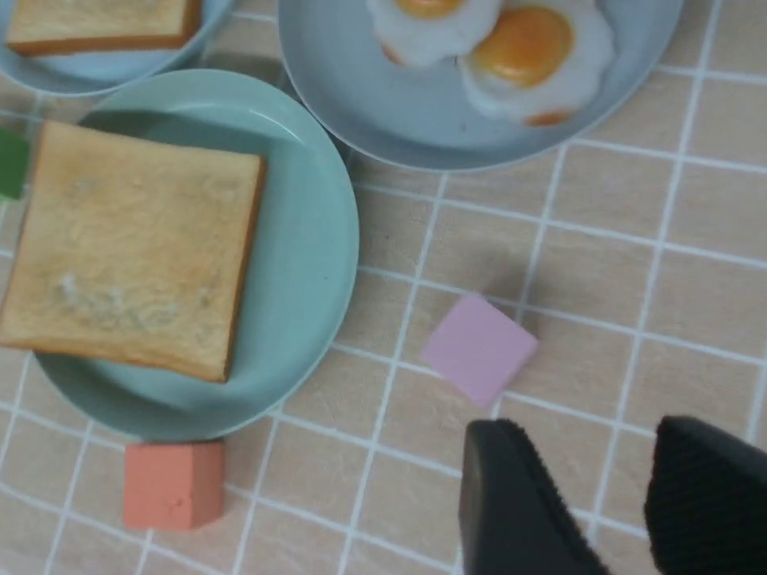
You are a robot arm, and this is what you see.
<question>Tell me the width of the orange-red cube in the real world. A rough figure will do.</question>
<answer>2 in</answer>
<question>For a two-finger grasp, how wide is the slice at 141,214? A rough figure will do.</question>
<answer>5 in</answer>
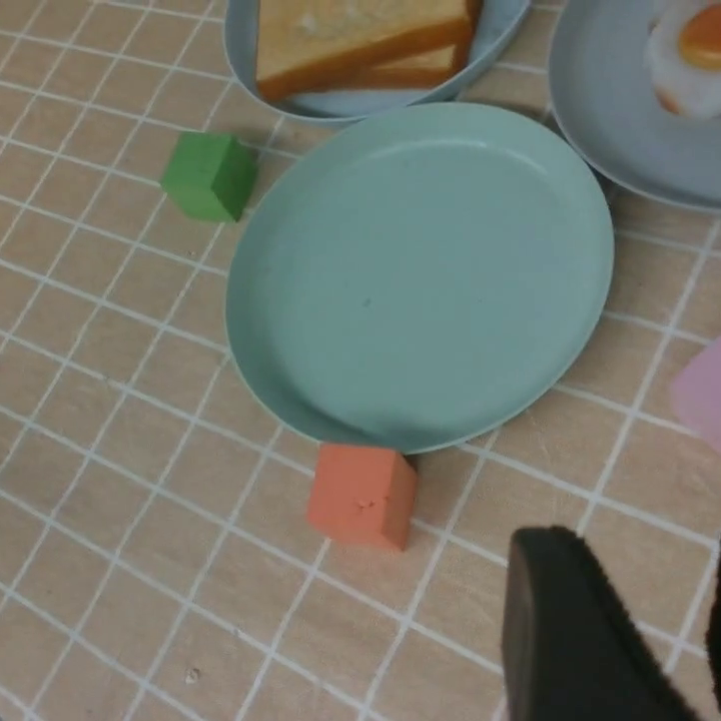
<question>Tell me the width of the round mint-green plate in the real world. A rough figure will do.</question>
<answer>7 in</answer>
